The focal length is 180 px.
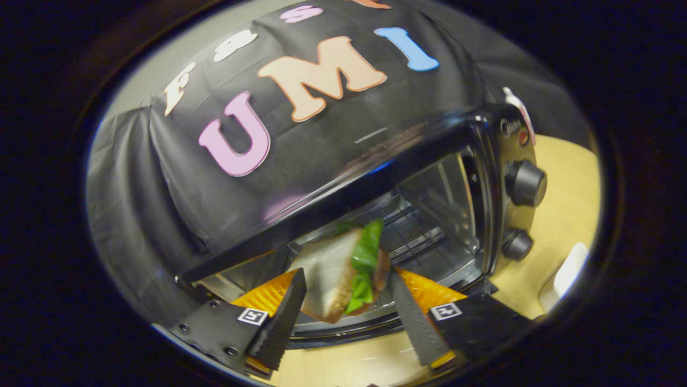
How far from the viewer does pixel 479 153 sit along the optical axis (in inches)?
2.97

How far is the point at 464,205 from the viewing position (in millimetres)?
132

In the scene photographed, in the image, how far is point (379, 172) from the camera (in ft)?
0.230

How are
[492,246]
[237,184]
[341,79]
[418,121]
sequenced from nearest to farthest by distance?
[492,246], [341,79], [418,121], [237,184]

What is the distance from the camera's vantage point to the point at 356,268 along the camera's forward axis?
0.121 metres

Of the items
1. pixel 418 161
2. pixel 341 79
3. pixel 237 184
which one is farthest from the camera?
pixel 237 184

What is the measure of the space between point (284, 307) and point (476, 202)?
15.7 cm

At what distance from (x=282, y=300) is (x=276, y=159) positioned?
0.563m

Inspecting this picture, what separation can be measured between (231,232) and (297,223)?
0.800 metres

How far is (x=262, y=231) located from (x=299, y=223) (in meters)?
0.019

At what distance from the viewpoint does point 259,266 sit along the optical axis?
0.194 meters

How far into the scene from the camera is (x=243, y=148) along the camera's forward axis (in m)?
0.532

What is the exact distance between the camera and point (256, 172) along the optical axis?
1.884 feet

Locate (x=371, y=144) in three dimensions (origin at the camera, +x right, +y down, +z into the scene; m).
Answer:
(0.079, -0.209, 0.545)

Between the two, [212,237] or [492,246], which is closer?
[492,246]

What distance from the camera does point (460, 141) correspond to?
6.9cm

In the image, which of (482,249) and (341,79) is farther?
(341,79)

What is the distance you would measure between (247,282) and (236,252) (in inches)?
4.94

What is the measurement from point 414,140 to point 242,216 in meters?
0.748

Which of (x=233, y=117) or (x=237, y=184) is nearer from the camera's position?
(x=233, y=117)

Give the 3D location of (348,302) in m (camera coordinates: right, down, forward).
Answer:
(0.001, 0.085, 0.108)

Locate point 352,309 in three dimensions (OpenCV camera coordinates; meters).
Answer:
(0.003, 0.092, 0.106)

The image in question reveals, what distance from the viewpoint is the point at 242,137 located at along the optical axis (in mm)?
514
